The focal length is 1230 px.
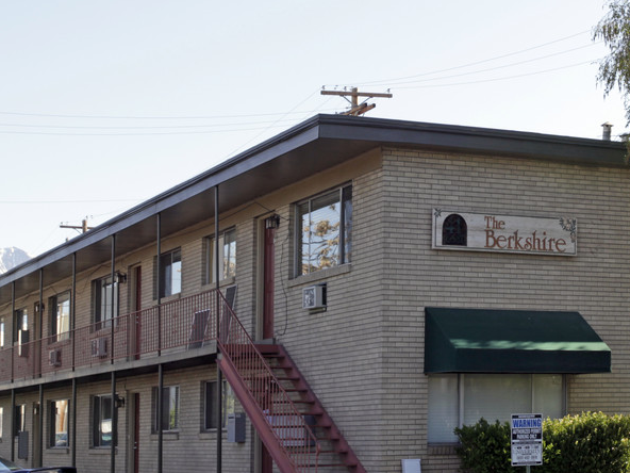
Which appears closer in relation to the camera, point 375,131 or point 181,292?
point 375,131

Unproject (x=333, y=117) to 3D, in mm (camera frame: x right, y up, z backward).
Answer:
(273, 1721, -17936)

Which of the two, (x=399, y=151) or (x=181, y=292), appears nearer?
(x=399, y=151)

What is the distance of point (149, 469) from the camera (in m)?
28.0

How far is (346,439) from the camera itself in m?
19.1

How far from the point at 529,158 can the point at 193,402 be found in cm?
944

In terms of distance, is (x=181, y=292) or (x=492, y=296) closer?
(x=492, y=296)

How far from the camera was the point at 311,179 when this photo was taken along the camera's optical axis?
2106 cm

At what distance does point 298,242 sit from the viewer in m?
21.7

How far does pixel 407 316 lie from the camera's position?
60.4 feet

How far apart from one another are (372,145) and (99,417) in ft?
51.7

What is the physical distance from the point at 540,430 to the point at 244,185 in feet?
28.0

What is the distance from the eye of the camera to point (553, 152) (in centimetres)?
1922

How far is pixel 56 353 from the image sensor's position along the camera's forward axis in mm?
31489

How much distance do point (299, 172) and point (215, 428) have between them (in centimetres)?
606

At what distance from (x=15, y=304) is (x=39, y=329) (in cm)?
266

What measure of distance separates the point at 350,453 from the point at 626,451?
4124 millimetres

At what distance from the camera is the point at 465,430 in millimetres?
18009

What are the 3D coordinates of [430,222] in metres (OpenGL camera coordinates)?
(1.76, 0.22, -18.70)

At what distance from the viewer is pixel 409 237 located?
18.6 metres

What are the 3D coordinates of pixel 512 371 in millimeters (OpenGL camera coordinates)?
(2904, -1982, -17968)
